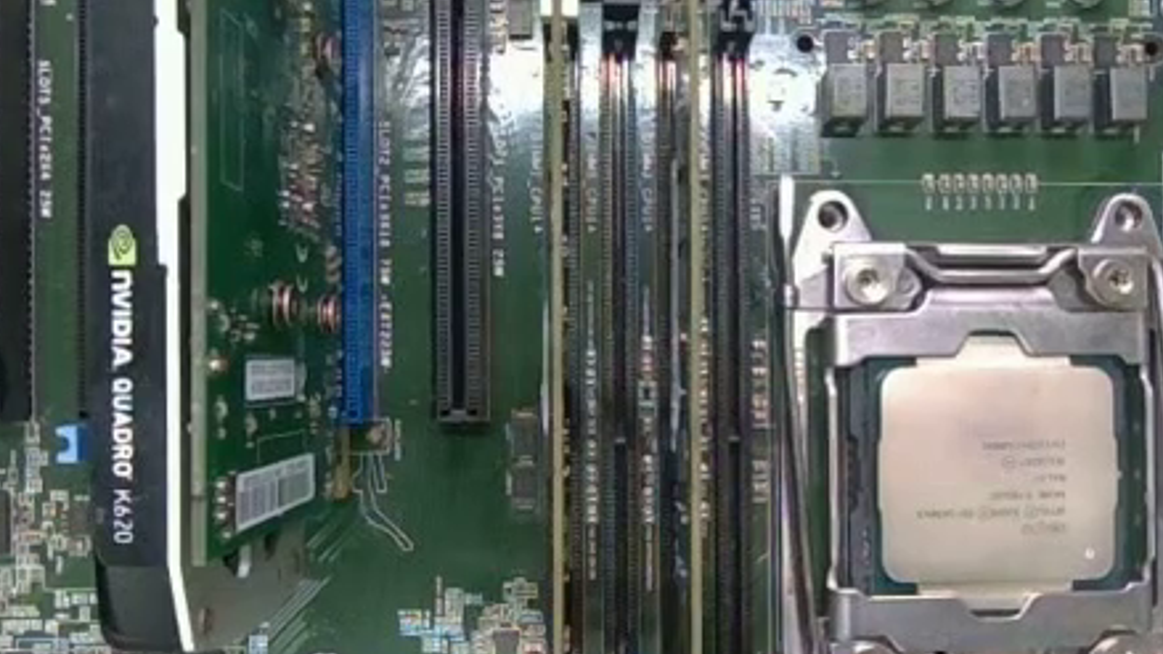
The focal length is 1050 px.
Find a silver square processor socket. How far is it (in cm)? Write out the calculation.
Position in the image: (997, 440)
Opposite edges: (998, 340), (998, 597)
Apparent span = 597 − 340 = 257 px
Physical span ≈ 4.6 cm
Distance = focal length × physical span / apparent span = 1050 × 4.6 / 257 = 18.8 cm
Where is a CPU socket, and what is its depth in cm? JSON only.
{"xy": [992, 541], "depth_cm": 18.8}
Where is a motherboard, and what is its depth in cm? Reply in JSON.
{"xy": [639, 329], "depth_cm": 19.0}
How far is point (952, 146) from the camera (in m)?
0.20
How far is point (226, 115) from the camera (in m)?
0.12
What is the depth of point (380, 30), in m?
0.19
